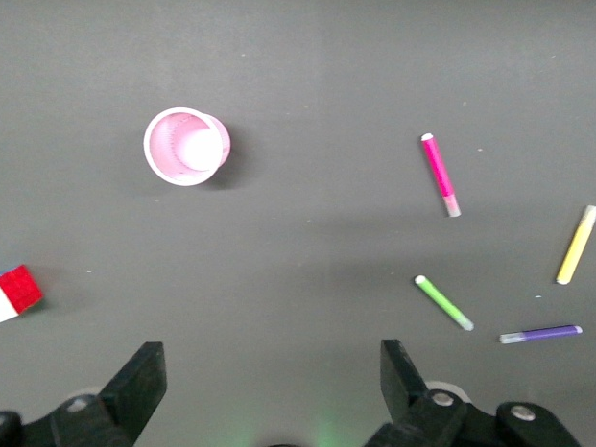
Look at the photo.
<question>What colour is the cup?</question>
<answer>Light pink</answer>
<question>Where along the depth axis is the red-and-white block at (12, 294), counting from the camera, in millimetres?</question>
<answer>521</answer>
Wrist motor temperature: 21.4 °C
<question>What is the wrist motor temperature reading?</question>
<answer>21.4 °C</answer>
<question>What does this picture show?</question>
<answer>Seen from above, a grey surface holds a pink cup, four colourful markers and part of a colourful block, with black gripper parts along the bottom edge.</answer>
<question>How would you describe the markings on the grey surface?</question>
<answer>It is mostly plain, with a few tiny pale specks scattered over it.</answer>
